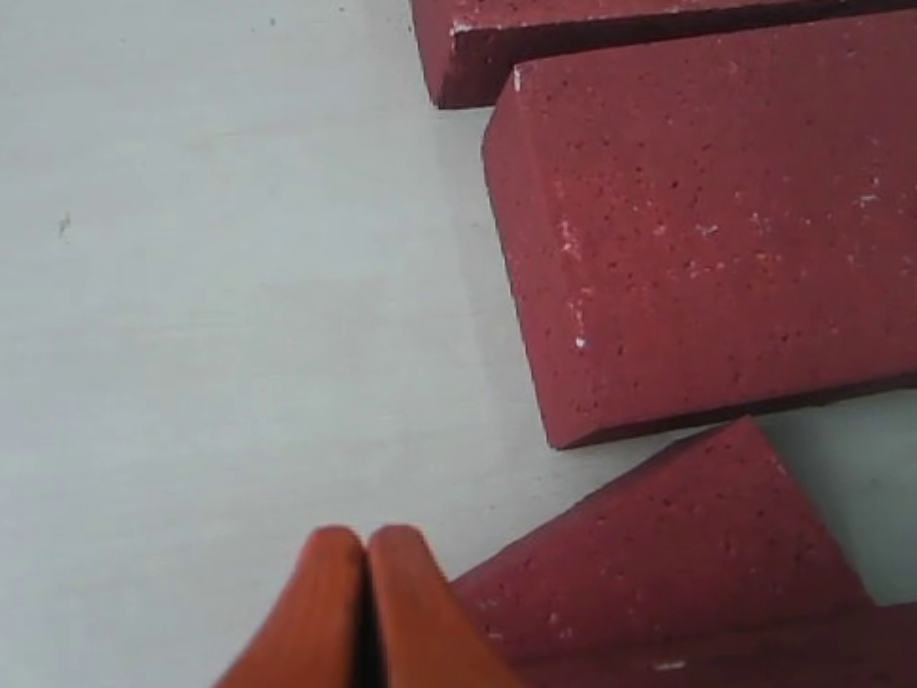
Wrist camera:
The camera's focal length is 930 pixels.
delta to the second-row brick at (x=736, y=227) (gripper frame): right by 4.5 inches, up by 0.3 inches, forward by 6.9 inches
